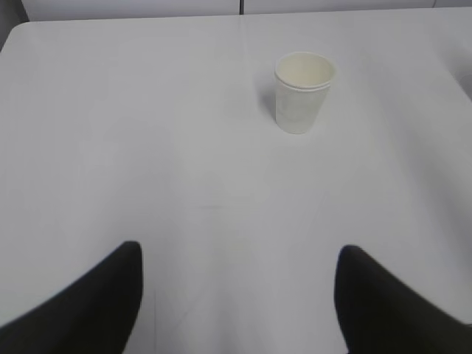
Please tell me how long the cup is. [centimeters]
10.1

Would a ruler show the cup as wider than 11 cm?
no

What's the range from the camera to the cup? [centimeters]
46.5

